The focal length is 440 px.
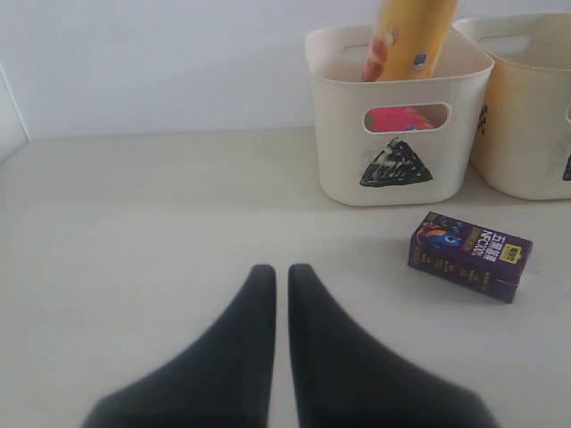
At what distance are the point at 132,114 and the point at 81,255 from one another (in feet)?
1.039

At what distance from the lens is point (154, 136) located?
71.3 centimetres

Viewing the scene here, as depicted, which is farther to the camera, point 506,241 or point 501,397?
point 506,241

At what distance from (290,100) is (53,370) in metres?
0.481

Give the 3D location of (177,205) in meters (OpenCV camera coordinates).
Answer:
(-0.126, 0.014, 0.526)

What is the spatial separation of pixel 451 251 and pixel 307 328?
316mm

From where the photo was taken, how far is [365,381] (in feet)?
0.201

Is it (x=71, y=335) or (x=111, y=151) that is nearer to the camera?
(x=71, y=335)

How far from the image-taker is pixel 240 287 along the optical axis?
15.66 inches

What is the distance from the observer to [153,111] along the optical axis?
0.702 meters

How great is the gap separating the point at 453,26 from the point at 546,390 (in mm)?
455

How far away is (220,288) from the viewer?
0.399 m

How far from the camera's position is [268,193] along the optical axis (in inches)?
21.04

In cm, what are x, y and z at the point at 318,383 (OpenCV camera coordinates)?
(0.5, 2.6, 6.1)

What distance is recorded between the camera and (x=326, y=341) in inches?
3.01

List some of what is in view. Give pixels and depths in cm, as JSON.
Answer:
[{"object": "dark purple carton", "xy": [470, 255], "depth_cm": 36.0}, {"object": "pink tube", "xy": [402, 119], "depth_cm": 45.7}]

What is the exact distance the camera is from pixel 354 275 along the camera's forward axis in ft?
1.312

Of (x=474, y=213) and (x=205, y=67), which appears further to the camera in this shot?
(x=205, y=67)
